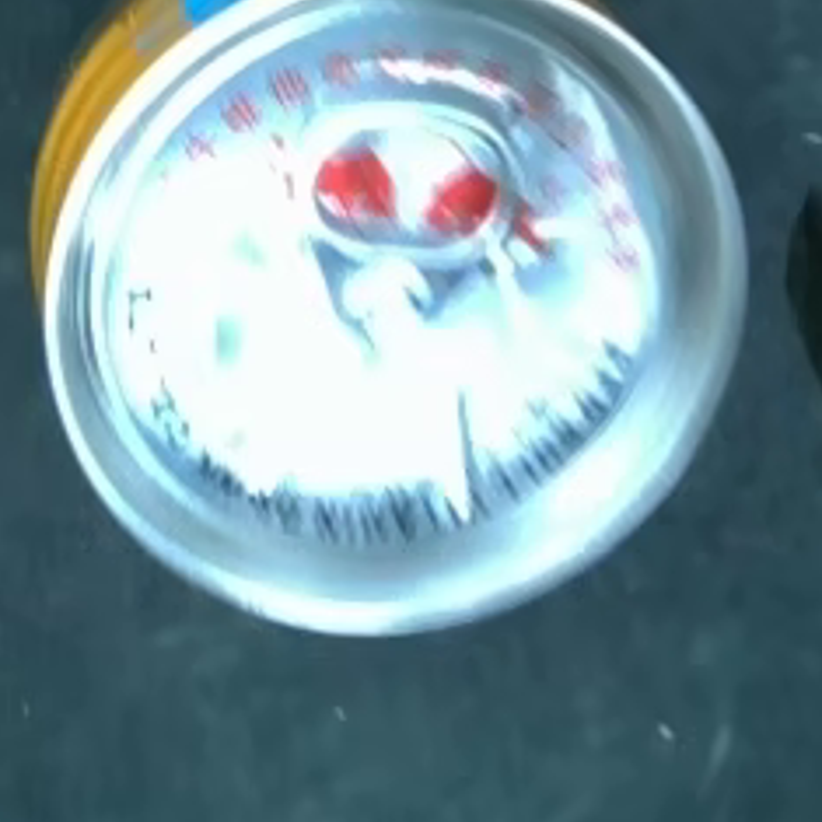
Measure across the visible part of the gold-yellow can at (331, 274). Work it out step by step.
True size ≈ 6.0 cm
Opposite edges: (33, 274), (743, 274)
Size in pixels = 743 - 33 = 710 px
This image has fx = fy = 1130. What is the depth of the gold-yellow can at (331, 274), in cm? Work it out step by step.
Distance from the camera = focal length * true size / size in pixels = 1130 * 6.0 / 710 = 9.5 cm
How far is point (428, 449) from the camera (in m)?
0.102
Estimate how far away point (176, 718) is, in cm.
21.2
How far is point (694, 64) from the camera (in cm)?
17.9
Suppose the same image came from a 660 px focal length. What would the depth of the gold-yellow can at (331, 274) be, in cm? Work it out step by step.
Distance from the camera = focal length * true size / size in pixels = 660 * 6.0 / 710 = 5.6 cm
